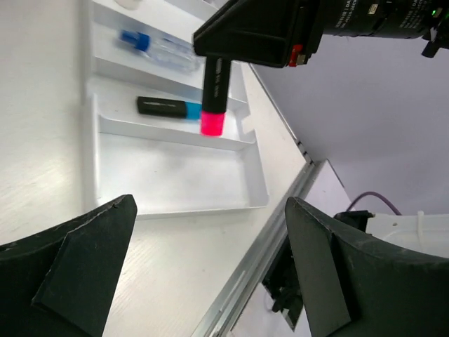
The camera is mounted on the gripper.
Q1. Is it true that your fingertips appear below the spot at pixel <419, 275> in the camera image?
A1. No.

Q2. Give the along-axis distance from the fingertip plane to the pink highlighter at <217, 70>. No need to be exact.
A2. That'd be 153mm.

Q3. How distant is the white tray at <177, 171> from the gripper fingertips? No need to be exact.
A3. Looks like 244mm.

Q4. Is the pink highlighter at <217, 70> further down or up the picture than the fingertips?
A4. In the picture, the pink highlighter at <217, 70> appears further up.

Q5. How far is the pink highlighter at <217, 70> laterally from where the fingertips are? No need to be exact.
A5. That's 3mm to the right.

